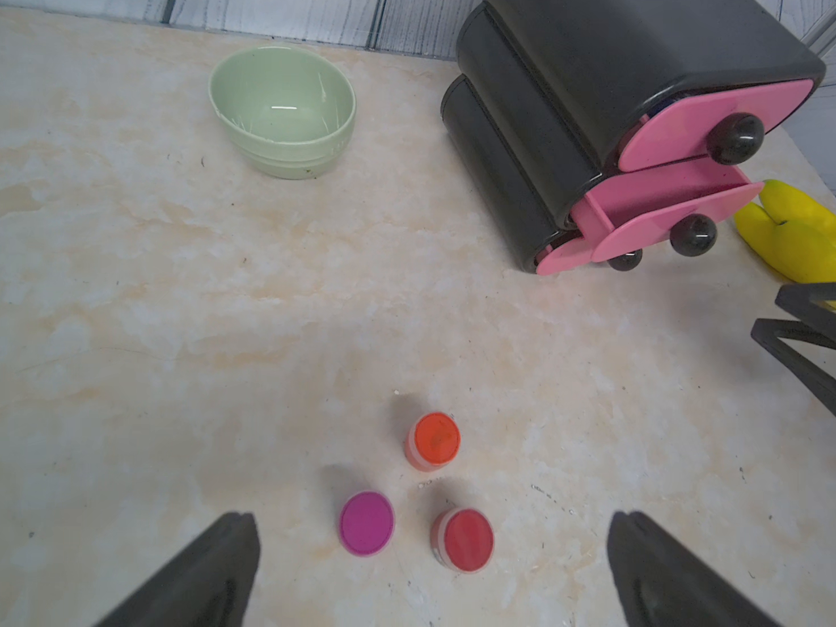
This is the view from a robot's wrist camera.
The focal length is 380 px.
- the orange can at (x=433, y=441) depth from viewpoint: 24.2 cm
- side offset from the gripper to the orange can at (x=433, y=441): 0.9 cm to the right
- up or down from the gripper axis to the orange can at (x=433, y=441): down
